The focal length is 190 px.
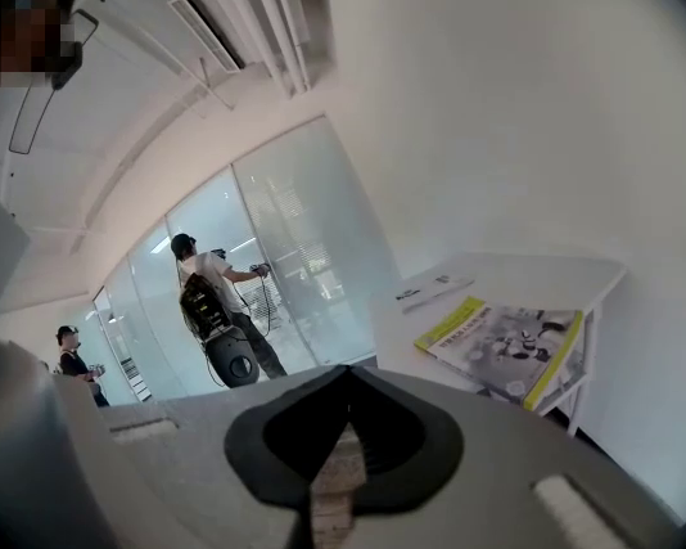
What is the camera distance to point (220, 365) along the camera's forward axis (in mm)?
1191

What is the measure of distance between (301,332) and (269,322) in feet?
1.041

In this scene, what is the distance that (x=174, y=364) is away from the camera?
1944 mm

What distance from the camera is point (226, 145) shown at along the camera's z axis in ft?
4.906

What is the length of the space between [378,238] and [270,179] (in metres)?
1.075

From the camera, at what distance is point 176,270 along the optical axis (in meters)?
1.761

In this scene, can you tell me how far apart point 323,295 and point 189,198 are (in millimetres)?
1691

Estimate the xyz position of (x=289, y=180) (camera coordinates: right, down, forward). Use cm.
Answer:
(-46.0, -80.7, 154.7)

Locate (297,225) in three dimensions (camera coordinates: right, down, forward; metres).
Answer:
(-0.388, -0.416, 1.603)

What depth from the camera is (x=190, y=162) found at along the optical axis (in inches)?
59.67

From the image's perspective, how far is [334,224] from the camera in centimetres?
159.1

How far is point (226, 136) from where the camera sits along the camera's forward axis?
148.0 centimetres

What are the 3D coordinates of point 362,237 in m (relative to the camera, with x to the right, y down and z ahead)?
(0.166, -0.312, 1.597)

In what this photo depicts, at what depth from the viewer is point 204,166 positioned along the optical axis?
152.4 cm

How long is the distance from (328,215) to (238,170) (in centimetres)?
96.0

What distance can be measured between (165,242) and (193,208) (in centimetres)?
55.8

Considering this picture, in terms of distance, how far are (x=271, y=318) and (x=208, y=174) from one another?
152.4 centimetres

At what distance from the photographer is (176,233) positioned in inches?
66.32
